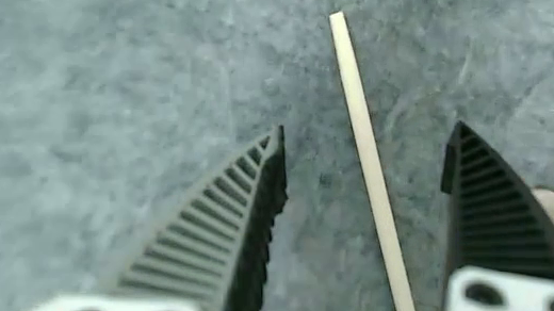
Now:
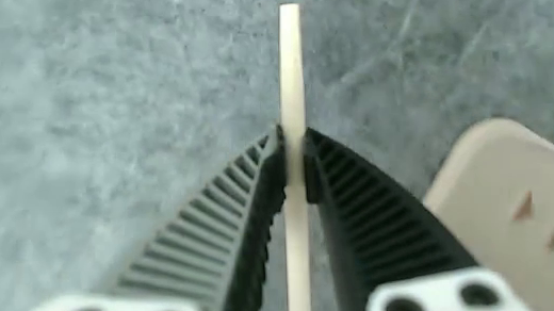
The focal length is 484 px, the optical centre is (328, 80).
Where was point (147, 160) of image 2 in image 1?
[163, 201]
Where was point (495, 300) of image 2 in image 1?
on the gripper
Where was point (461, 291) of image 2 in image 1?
on the gripper
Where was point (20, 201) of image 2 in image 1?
out of view
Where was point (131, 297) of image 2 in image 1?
on the gripper
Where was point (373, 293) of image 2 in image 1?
on the gripper
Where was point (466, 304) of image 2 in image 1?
on the gripper
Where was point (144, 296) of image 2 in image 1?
on the gripper
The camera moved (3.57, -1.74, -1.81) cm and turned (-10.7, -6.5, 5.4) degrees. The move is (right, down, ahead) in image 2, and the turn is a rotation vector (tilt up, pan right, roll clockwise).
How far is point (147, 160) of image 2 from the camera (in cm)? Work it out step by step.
Same point in image 1: (163, 201)
Lens distortion: small
With the camera's turn undone = (163, 201) rotated by (10.7, 6.5, -5.4) degrees = (233, 118)
Shift in x = 233 − 147 = 86 px
Pixels from centre = 233 − 328 = -95 px
Depth = (focal length × move right − pixels from centre × move ahead) / shift = (484 × 3.57 − (-95) × (-1.81)) / 86 = (1727.88 − 171.95) / 86 = 1555.93 / 86 = 18.1 cm
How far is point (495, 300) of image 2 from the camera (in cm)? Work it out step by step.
Same point in image 1: it moves with the camera, so can't triangulate
Estimated depth ≈ 7.3 cm
